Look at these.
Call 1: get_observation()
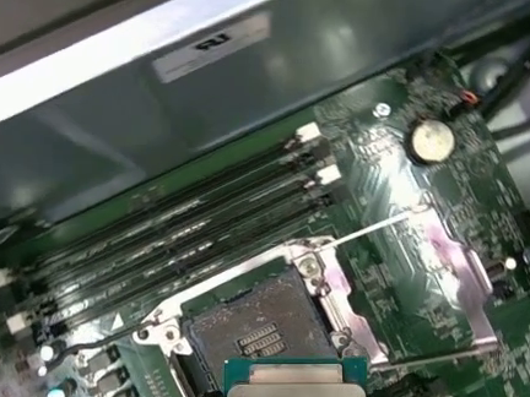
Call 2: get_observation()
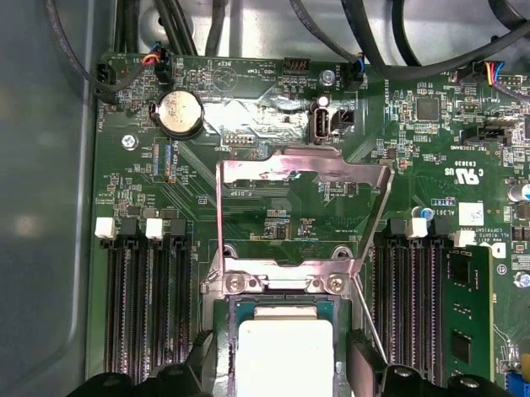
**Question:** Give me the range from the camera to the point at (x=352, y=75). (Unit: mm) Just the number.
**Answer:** 157

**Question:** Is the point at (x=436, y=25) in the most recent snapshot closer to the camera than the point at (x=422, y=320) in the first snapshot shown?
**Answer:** yes

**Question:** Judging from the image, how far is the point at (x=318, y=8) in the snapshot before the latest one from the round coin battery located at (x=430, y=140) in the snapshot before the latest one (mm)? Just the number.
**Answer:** 124

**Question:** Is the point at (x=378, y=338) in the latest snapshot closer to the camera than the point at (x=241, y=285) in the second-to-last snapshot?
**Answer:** yes

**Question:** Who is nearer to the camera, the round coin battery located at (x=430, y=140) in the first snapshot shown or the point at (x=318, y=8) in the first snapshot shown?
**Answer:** point at (x=318, y=8) in the first snapshot shown

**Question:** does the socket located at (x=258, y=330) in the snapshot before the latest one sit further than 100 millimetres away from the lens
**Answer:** yes

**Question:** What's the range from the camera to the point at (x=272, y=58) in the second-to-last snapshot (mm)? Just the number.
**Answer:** 151

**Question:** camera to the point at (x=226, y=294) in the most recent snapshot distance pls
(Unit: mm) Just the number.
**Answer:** 153

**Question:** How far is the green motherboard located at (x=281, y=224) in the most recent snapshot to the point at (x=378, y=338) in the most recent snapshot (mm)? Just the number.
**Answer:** 71

